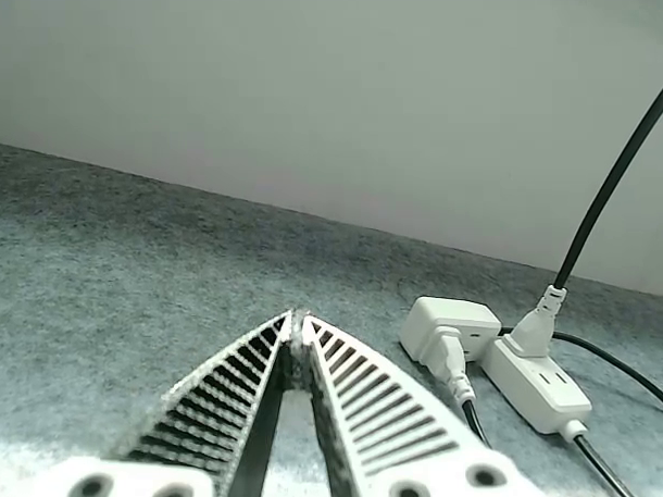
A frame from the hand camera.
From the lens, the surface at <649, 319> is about 41.5 centimeters away.
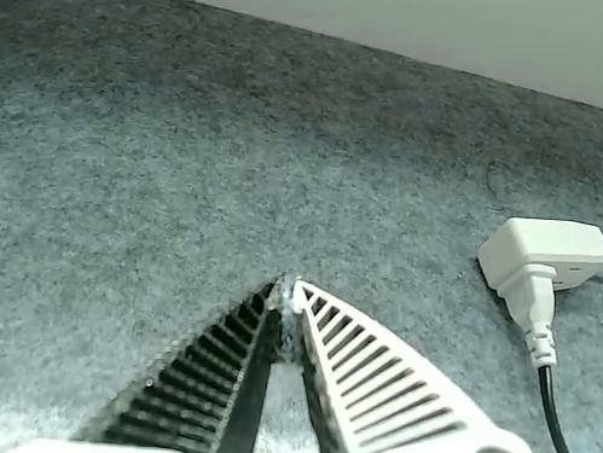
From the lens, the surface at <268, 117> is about 26.1 centimeters away.
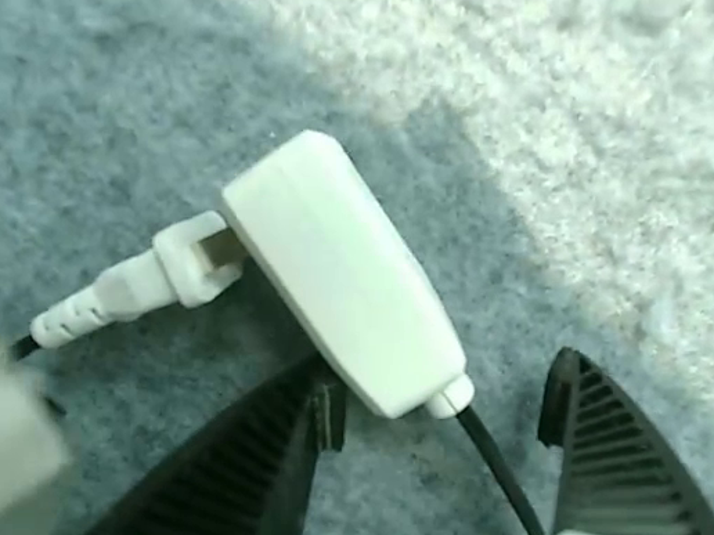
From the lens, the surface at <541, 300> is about 12.9 centimeters away.
